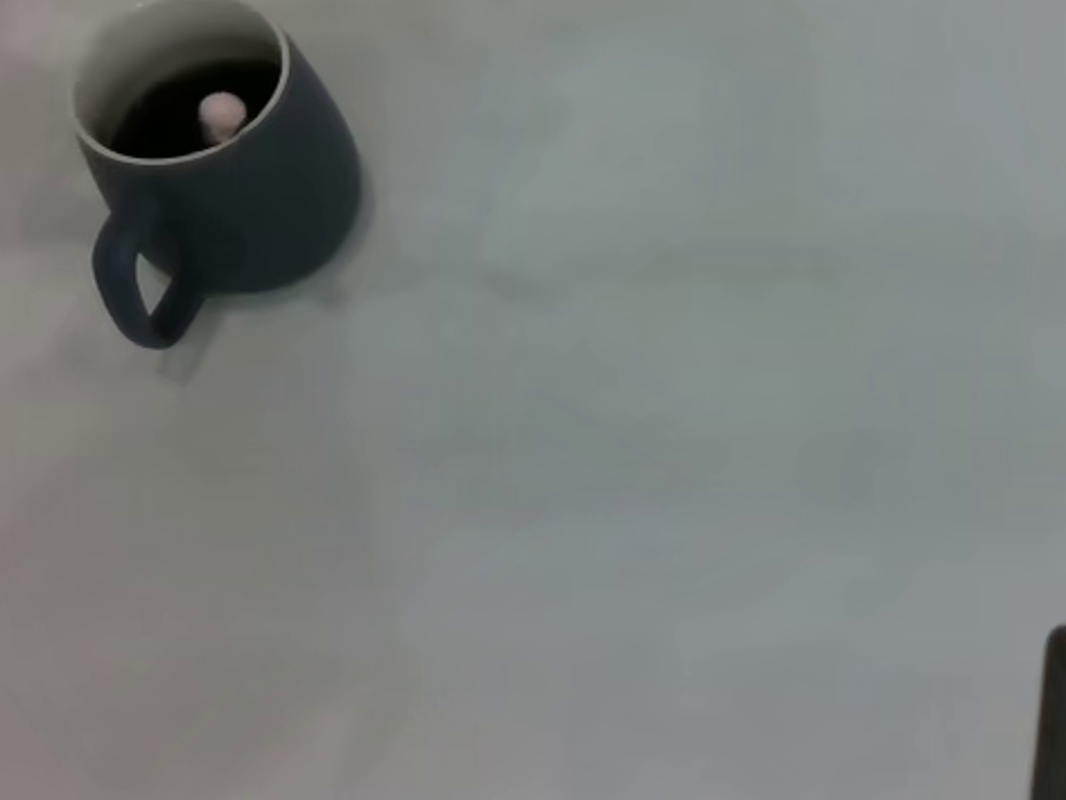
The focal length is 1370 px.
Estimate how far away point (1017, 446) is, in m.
0.52
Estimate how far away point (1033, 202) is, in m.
0.58
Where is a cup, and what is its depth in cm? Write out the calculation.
Position in the image: (251, 200)
Endpoints: (124, 15), (265, 292)
Apparent size = √((265 − 124)² + (292 − 15)²) = 311 px
Real size ≈ 11.5 cm
Depth = focal length × real size / apparent size = 1370 × 11.5 / 311 = 50.7 cm
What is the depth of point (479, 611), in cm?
49.1
